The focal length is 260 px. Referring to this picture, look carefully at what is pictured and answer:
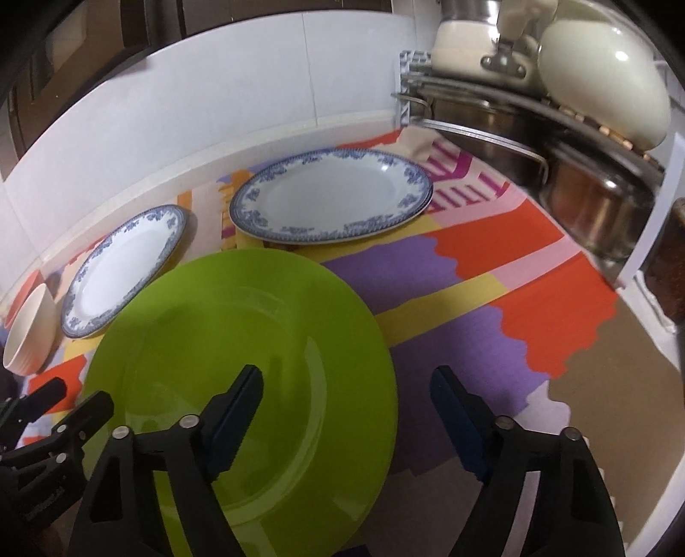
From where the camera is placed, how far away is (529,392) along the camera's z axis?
11.6cm

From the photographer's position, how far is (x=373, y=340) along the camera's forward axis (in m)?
0.127

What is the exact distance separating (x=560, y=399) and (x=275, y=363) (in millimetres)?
170

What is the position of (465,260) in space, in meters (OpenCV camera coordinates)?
(0.091, -0.027, 0.188)

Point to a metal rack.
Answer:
[571, 120]

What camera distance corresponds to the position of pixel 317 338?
0.450 feet

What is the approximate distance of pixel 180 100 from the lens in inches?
8.97

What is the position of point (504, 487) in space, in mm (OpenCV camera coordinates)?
(40, 48, 44)

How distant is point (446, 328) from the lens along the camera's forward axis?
0.494ft

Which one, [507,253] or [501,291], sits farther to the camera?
[507,253]

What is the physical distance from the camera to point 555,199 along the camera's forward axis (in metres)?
0.205

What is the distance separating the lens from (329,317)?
142 millimetres

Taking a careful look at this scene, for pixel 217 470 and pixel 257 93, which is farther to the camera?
pixel 257 93

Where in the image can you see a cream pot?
(604, 73)

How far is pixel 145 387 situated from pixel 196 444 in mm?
113

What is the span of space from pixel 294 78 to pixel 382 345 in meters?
0.371

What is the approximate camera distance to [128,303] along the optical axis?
16.0cm

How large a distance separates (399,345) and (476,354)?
0.046 meters

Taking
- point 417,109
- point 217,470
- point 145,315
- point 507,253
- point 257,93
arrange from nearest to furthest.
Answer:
point 217,470 < point 145,315 < point 507,253 < point 257,93 < point 417,109
